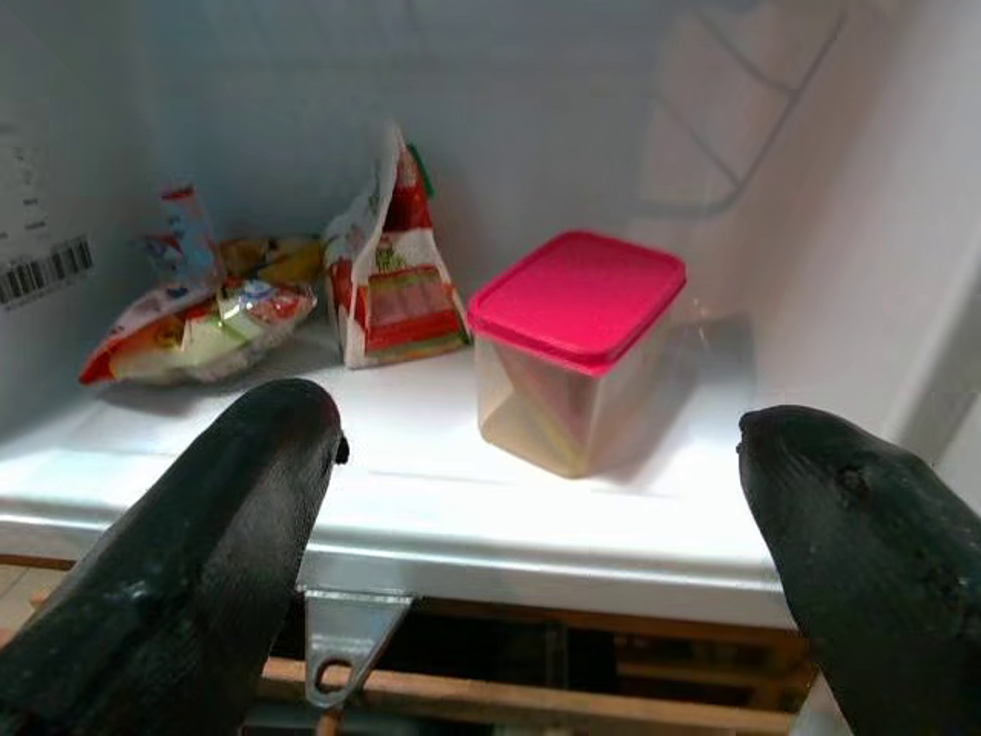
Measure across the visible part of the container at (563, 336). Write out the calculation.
True size ~ 10.6 cm
Opposite edges: (529, 461), (593, 233)
Apparent size = sqrt((593 - 529)**2 + (461 - 233)**2) = 237 px
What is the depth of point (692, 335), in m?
0.341
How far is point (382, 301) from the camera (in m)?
0.296
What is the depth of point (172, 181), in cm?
34.7
